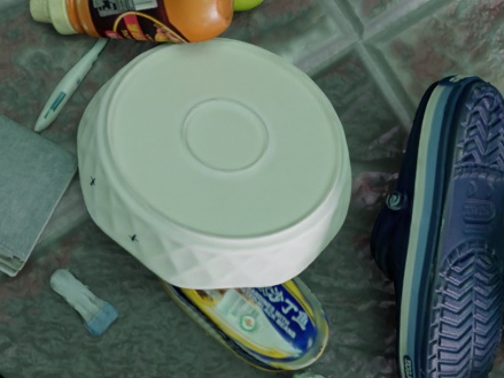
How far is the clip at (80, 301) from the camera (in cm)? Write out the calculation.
Opposite edges: (54, 271), (109, 326)
True size ≈ 5.7 cm
Apparent size = √((109 - 54)² + (326 - 271)²) = 78 px
Focal length ≈ 1050 px
Distance from the camera = focal length × true size / apparent size = 1050 × 5.7 / 78 = 76.7 cm
